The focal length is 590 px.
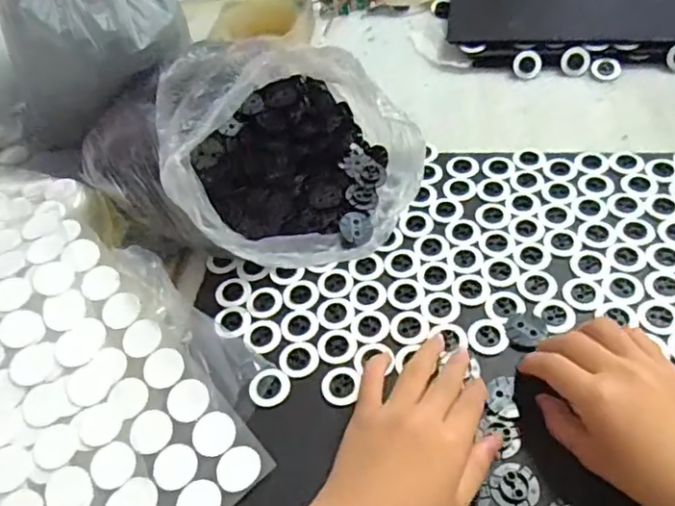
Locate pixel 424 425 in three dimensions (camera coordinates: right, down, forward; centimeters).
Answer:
(4.9, 9.7, 33.1)

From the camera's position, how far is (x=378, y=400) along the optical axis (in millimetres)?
356

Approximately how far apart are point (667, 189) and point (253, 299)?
35.2cm

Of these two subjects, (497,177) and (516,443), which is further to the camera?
(497,177)

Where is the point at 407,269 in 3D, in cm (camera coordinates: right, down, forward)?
(5.5, 1.3, 46.7)

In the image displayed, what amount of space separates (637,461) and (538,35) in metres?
0.48

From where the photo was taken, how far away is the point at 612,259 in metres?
0.45

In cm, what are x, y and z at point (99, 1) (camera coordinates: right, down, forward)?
(-18.9, -19.9, 46.8)

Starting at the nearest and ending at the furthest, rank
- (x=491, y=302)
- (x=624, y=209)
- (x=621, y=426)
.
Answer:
(x=621, y=426) < (x=491, y=302) < (x=624, y=209)

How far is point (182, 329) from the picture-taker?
1.424 ft

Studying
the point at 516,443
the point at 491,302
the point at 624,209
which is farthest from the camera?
the point at 624,209

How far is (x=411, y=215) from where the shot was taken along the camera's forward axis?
1.639 ft

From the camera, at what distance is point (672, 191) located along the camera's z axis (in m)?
0.49

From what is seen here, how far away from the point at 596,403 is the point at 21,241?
42.4 centimetres

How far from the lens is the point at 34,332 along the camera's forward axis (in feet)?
1.38

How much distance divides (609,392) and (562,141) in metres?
0.31

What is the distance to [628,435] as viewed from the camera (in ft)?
1.01

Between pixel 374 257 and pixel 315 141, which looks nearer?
pixel 374 257

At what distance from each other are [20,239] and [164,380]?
0.569 ft

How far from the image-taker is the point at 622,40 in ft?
2.02

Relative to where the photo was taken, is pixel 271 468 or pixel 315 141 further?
pixel 315 141

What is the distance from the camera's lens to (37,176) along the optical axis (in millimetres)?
528

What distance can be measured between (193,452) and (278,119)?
0.29 meters
